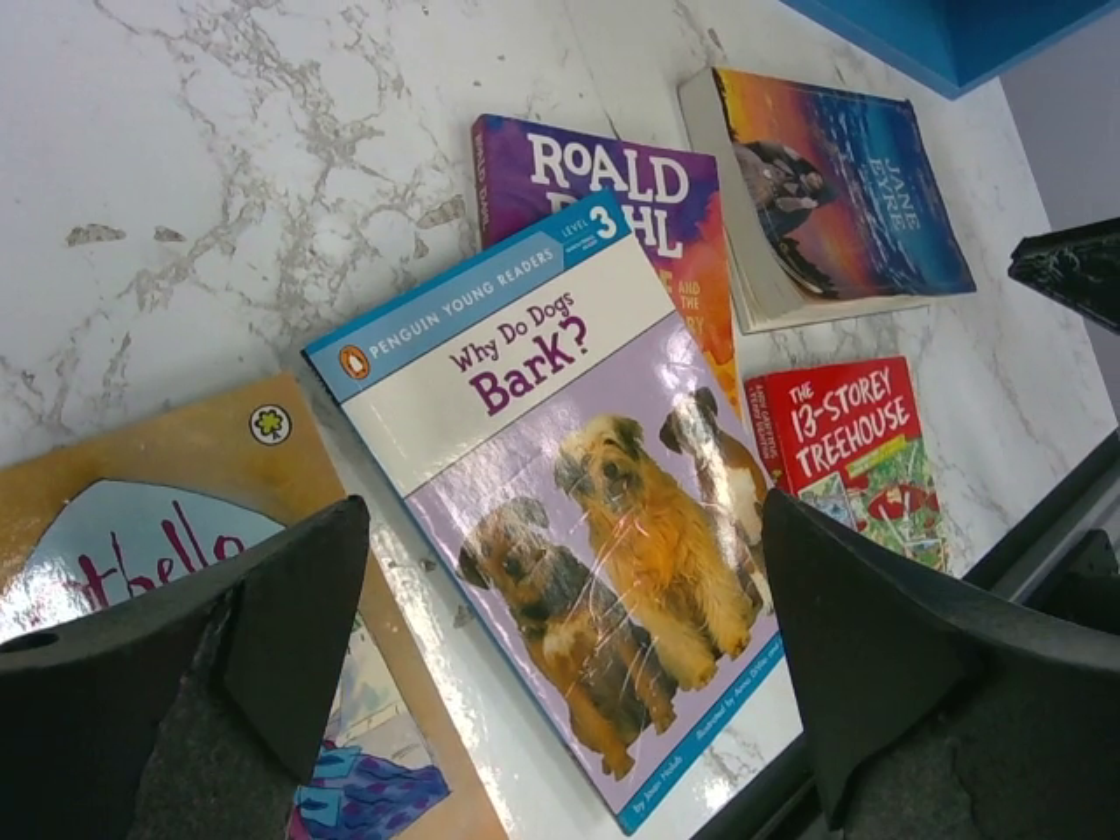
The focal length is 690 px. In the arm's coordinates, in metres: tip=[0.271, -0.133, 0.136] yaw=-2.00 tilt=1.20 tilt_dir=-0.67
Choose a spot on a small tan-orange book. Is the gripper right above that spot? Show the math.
Small tan-orange book: at (133, 508)
Going straight down, the gripper lands at: (389, 546)
Offset right in the picture ≈ -0.083 m
Offset up in the picture ≈ 0.008 m
Picture right, in the arm's axes = (cos(yaw), sin(yaw)) = (cos(-2.00), sin(-2.00)) = (-0.416, -0.909)
Picture up, in the arm's axes = (-sin(yaw), cos(yaw)) = (0.909, -0.416)
Move = offset right * picture right + offset up * picture up = -0.083 * (-0.416, -0.909) + 0.008 * (0.909, -0.416) = (0.042, 0.072) m
New position = tip + move = (0.271, -0.133) + (0.042, 0.072) = (0.313, -0.061) m
Length of the move = sqrt(0.042^2 + 0.072^2) = 0.083 m
Lined up (within 0.02 m)? 0.083 >= 0.02, so no
